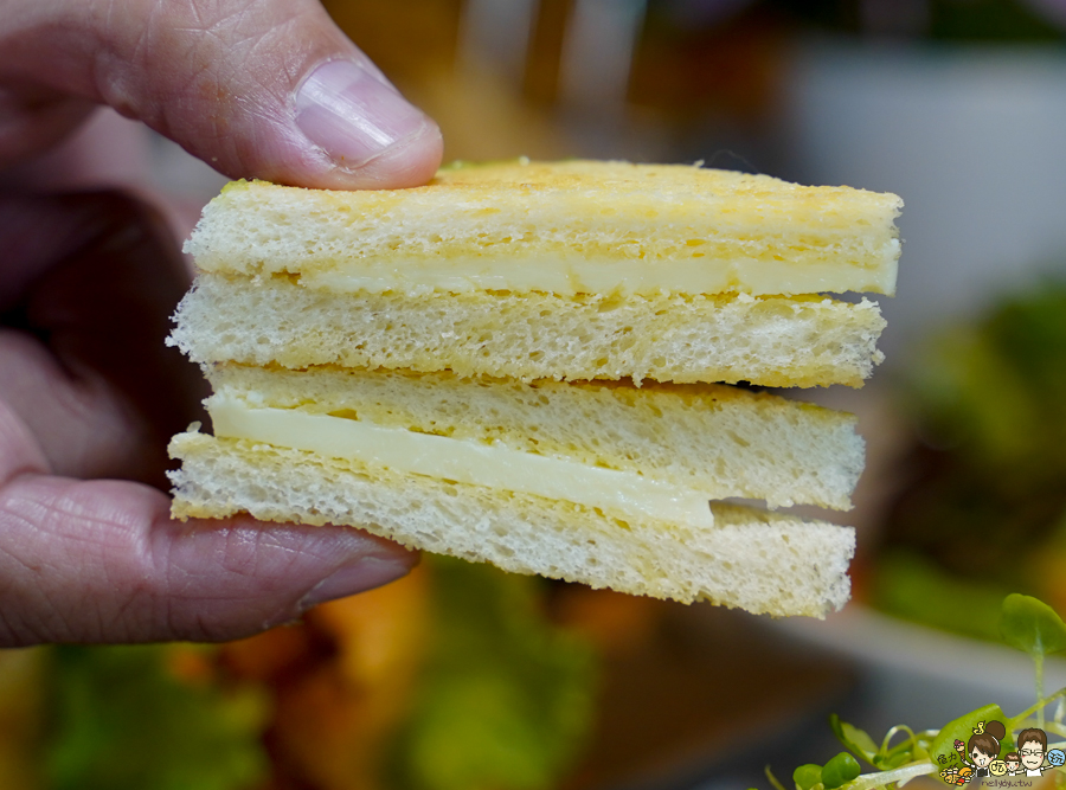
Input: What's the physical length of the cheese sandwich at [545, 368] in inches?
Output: 3.6
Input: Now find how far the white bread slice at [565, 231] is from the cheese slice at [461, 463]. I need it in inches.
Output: 1.4
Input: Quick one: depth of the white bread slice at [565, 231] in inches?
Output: 5.6
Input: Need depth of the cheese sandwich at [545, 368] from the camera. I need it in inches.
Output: 5.8
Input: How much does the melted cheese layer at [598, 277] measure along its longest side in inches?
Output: 3.0
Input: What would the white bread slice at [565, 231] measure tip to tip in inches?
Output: 3.5
